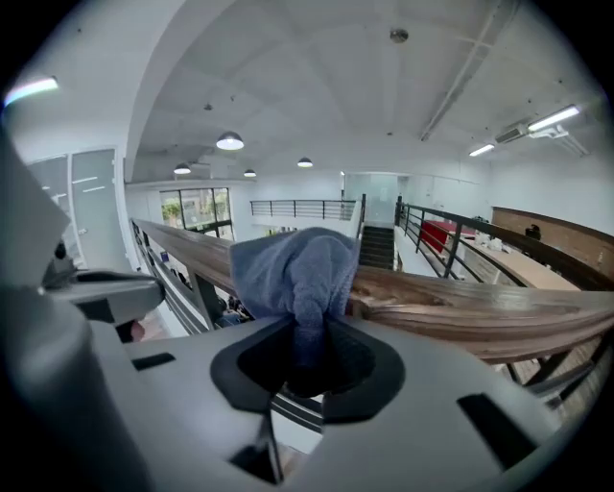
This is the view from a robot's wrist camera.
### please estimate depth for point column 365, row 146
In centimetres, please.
490.2

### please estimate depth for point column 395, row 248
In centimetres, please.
467.6

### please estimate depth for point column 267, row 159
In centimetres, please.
659.7

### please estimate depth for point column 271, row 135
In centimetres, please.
466.4

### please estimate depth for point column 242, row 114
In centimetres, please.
309.2

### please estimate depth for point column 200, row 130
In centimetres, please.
315.1

